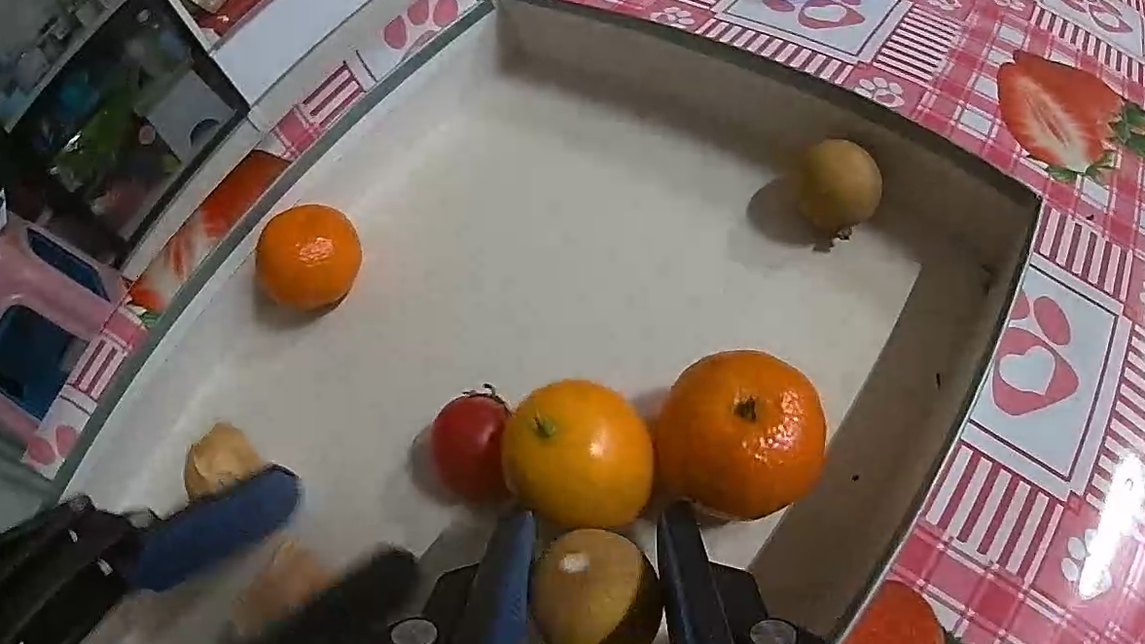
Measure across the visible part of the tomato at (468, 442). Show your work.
Physical size: about 2.6 cm
Edge pixels: (468, 393), (468, 503)
Size in the image = 503 - 393 = 110 px
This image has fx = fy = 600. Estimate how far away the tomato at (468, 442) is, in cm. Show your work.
Distance from the camera = focal length * physical size / size in the image = 600 * 2.6 / 110 = 14.2 cm
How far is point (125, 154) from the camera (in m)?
0.98
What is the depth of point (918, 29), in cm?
20.0
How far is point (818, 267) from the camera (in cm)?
16.0
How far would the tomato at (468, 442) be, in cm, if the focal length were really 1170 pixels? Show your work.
Distance from the camera = focal length * physical size / size in the image = 1170 * 2.6 / 110 = 27.7 cm
